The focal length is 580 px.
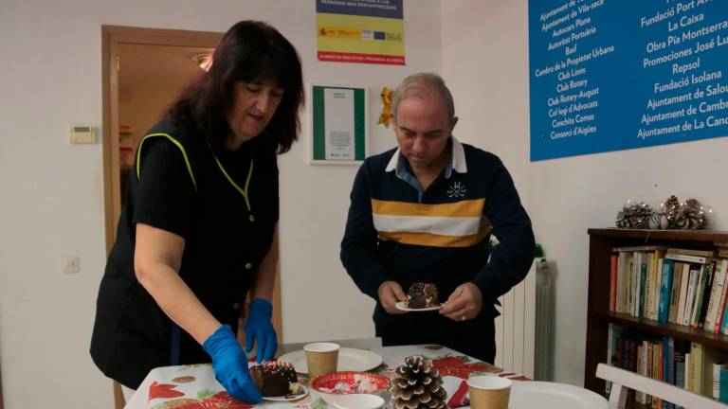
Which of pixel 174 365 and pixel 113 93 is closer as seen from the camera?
pixel 174 365

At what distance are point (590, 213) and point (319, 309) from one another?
1.65 meters

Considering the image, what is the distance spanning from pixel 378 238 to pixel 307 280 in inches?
65.2

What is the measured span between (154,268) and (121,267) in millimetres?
238

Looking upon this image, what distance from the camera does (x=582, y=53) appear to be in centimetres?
232

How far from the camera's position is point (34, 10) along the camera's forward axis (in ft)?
9.63

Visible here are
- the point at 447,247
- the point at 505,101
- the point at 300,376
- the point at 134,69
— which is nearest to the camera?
the point at 300,376

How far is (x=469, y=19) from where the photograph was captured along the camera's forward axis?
3.23 meters

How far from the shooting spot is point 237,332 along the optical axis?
4.81ft

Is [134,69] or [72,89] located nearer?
[72,89]

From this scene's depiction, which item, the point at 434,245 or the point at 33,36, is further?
the point at 33,36

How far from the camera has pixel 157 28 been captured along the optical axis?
309cm

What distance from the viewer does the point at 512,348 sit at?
2.69 metres

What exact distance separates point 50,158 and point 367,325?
1.93 metres

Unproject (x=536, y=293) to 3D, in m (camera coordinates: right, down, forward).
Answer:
(0.76, 0.39, 2.55)

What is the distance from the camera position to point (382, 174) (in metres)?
1.72

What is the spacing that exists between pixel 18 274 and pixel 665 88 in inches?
119

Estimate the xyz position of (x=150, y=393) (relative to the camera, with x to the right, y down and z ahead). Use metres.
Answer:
(-0.39, 0.34, 1.06)

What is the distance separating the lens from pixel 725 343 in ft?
5.23

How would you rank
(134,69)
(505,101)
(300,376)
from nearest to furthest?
1. (300,376)
2. (505,101)
3. (134,69)

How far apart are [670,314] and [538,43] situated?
4.29 feet

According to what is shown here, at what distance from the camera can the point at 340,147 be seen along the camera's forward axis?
3.36 meters

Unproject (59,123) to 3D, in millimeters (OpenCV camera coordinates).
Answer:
(-1561, -415, 2982)
